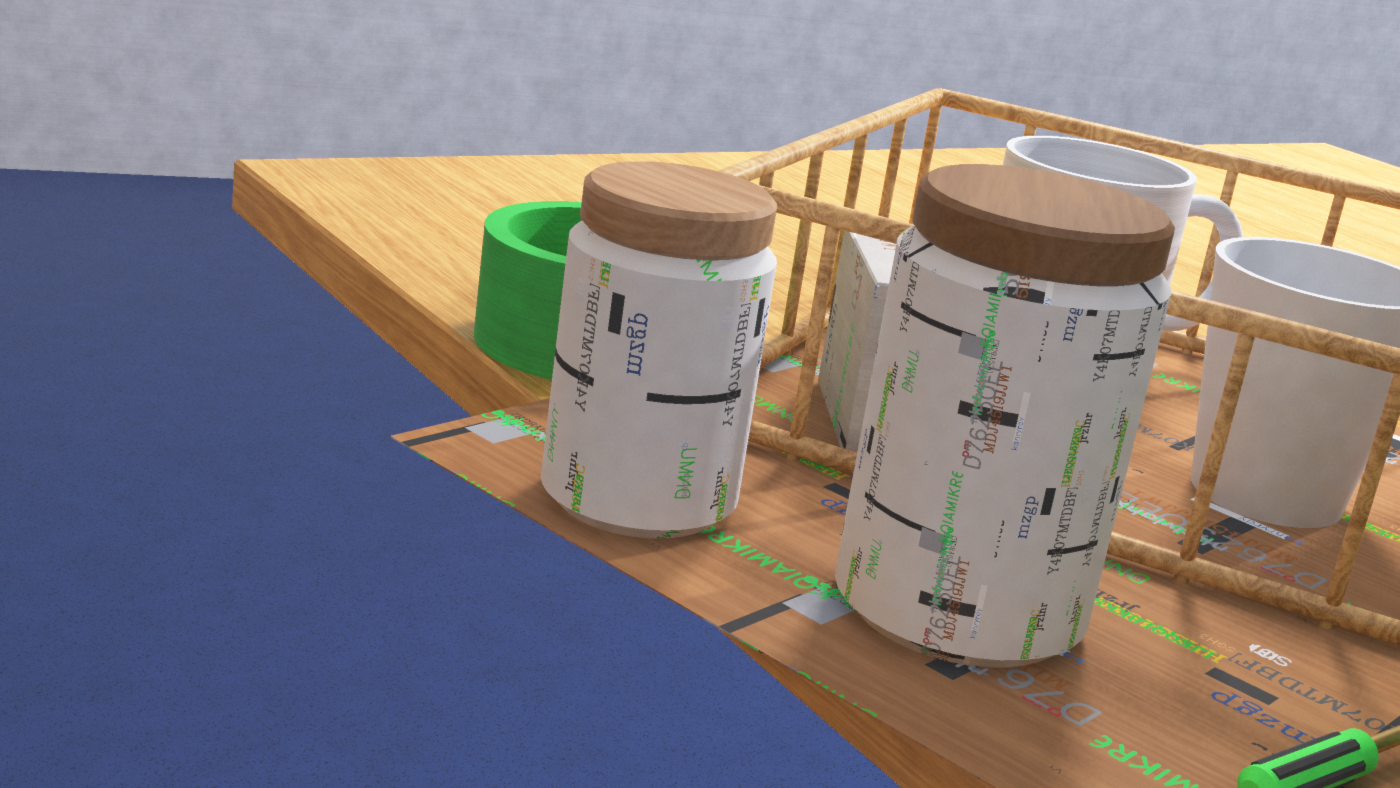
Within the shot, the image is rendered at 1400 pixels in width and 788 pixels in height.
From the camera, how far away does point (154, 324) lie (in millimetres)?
3071

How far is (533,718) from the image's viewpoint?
2063mm

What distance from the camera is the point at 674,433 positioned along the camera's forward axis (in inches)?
21.56

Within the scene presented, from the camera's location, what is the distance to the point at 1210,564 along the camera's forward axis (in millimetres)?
587

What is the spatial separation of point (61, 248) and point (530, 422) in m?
2.99

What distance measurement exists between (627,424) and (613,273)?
48mm

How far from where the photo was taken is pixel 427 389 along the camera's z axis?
9.738ft

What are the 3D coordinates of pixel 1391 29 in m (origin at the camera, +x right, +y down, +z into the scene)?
(1.933, -1.019, 4.889)

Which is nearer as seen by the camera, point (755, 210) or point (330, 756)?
point (755, 210)

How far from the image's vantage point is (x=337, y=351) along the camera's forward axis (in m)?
3.07

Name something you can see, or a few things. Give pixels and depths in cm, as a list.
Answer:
- jar (1002, 412): 48.3 cm

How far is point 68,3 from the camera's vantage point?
12.210 feet

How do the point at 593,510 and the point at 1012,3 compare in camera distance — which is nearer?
the point at 593,510

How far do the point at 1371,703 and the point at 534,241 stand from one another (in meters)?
0.38

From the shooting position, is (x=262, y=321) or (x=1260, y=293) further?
(x=262, y=321)

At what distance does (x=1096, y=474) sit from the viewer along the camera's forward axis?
497 mm

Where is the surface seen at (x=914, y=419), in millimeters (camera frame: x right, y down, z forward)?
(61, 7, 498)

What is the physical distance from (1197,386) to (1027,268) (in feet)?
1.14
